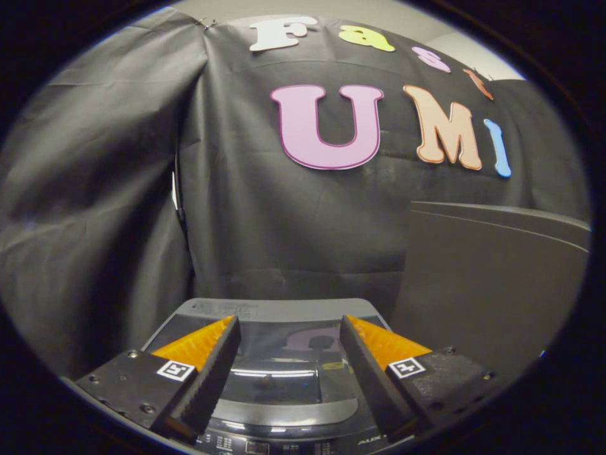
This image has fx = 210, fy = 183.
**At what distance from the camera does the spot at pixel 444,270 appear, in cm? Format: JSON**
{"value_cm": 21.1}

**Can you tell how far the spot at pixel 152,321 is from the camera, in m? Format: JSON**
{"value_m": 0.315}

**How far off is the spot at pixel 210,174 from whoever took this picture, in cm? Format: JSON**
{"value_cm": 43.9}

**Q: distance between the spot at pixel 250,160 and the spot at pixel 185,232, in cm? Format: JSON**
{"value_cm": 26.9}

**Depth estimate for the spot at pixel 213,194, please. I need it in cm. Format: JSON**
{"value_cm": 45.5}

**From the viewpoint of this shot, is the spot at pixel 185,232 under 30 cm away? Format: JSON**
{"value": false}

